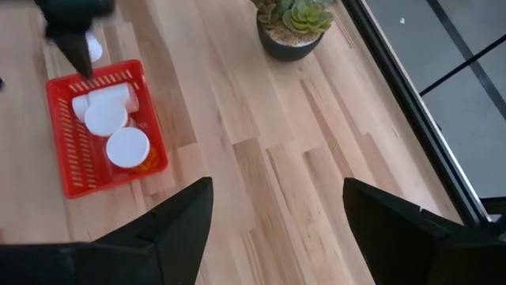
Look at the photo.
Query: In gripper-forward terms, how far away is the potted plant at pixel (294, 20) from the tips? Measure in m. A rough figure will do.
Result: Approx. 0.29 m.
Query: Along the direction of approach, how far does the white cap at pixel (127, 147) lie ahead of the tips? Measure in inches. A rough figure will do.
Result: 7 in in the pointing direction.
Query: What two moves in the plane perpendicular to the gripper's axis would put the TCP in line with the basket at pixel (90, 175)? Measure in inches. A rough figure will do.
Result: Aligning the claw with the basket at pixel (90, 175) in gripper coordinates takes 9 in left and 4 in down.
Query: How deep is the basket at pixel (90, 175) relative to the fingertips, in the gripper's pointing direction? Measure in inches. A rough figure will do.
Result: 8 in or so.
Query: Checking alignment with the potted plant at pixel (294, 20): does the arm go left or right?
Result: Pretty sure it's right.
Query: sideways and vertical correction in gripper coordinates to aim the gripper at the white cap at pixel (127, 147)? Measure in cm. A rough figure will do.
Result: The alignment correction needed for the white cap at pixel (127, 147) in the gripper's frame is 15 cm left and 5 cm down.
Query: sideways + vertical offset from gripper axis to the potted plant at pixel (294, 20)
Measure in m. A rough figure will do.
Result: It's 0.04 m right and 0.09 m up in the gripper's frame.
